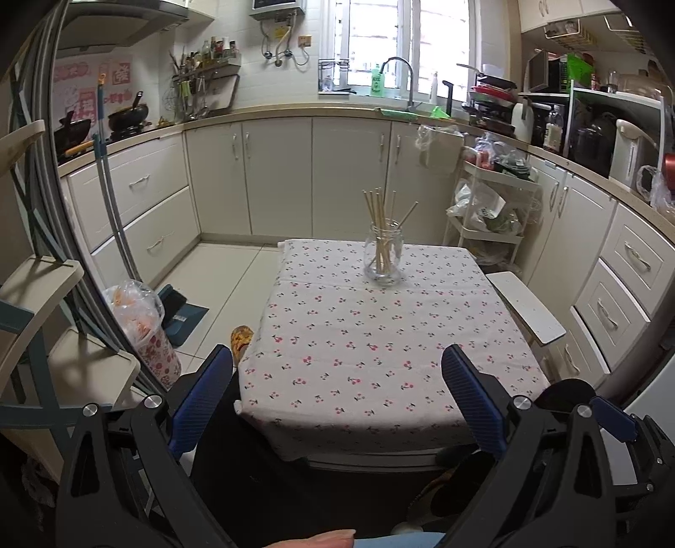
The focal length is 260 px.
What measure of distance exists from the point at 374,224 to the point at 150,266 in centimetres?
115.7

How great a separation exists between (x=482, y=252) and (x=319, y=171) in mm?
923

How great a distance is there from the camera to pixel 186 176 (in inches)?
50.46

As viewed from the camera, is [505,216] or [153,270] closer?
[505,216]

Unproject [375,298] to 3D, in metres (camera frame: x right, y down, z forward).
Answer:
(0.082, 0.049, 0.537)

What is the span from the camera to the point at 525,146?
96.6cm

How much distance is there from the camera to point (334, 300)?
0.525 m

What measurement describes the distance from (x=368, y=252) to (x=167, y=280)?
120.2cm

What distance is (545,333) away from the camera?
646 millimetres

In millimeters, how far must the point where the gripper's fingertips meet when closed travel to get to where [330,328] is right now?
336

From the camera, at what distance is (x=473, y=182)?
942 mm

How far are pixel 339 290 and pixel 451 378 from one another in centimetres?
45.4

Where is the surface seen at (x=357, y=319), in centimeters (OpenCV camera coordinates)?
(4.1, 8.4, 48.2)

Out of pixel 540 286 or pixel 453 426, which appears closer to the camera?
pixel 453 426

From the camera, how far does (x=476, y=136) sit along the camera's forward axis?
0.981m

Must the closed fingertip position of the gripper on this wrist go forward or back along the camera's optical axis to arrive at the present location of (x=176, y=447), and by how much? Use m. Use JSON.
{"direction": "back", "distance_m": 0.075}

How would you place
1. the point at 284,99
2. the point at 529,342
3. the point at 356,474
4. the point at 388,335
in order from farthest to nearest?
1. the point at 284,99
2. the point at 529,342
3. the point at 356,474
4. the point at 388,335

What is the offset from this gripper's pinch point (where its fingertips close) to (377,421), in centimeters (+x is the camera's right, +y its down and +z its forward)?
(5.8, 16.6, 18.2)

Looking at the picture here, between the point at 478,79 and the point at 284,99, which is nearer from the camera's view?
the point at 478,79

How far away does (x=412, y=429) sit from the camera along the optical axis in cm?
30.7

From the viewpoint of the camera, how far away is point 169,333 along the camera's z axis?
86.4cm

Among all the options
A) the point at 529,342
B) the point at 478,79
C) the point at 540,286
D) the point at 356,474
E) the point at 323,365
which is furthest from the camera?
the point at 478,79

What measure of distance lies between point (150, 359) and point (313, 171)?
110.4 cm

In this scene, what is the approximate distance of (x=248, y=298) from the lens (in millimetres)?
1172

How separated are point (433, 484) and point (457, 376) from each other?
67.1 cm

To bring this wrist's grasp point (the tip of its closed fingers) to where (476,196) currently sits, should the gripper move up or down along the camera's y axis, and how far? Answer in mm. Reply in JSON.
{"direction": "up", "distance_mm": 374}

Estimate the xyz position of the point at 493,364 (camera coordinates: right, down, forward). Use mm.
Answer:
(281, 160, 381)
